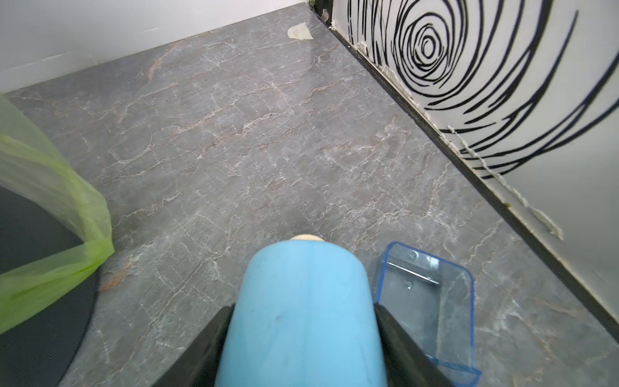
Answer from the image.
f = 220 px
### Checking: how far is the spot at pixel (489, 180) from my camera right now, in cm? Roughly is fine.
23 cm

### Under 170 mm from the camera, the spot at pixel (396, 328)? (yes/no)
Yes

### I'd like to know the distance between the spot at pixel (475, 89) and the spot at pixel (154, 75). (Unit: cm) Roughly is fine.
35 cm

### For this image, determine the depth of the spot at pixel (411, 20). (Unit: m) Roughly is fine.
0.24 m

